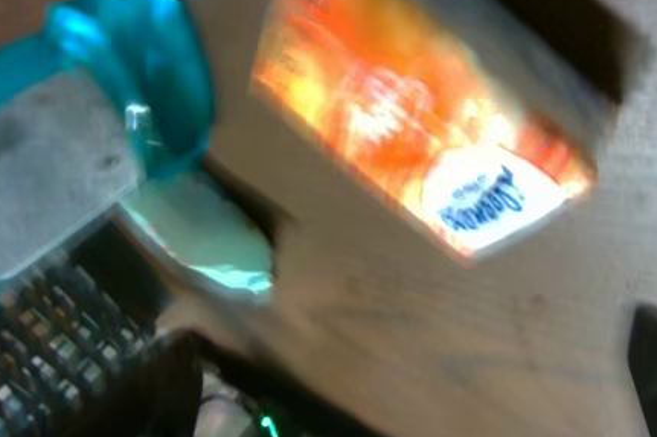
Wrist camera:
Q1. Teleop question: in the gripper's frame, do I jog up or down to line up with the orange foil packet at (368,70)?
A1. up

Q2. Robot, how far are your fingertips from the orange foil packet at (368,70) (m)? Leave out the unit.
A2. 0.06

